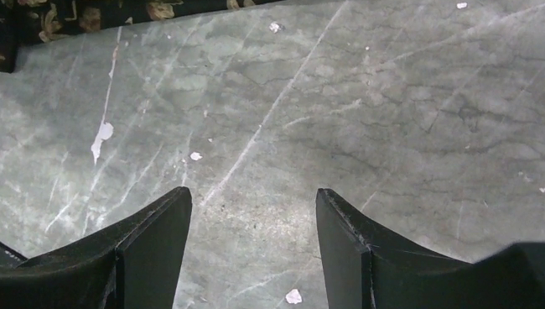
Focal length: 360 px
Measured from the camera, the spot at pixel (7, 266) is 31.2 cm away.
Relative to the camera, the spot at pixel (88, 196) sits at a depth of 27.5 cm.
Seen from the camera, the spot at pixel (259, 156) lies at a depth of 22.2 cm.
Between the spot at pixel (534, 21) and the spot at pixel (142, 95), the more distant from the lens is the spot at pixel (142, 95).
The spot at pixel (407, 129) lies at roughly 19.1 cm from the camera.
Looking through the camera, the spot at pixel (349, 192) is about 20.4 cm away.
